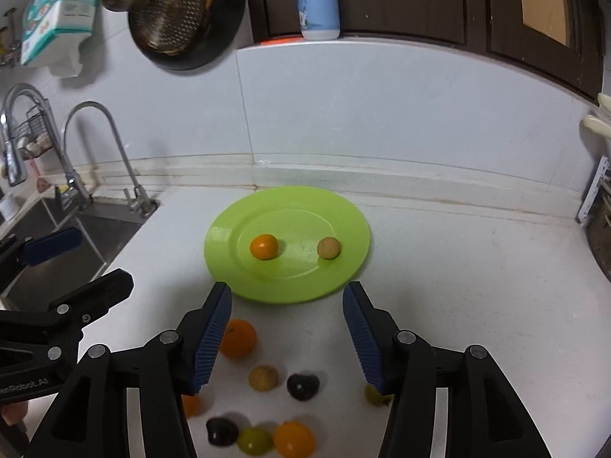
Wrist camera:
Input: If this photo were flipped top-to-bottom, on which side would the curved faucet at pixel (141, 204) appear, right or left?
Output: left
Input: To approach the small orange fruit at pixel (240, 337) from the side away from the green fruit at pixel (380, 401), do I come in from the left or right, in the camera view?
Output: left
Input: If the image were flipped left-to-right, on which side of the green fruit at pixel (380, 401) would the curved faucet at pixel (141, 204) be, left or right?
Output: right
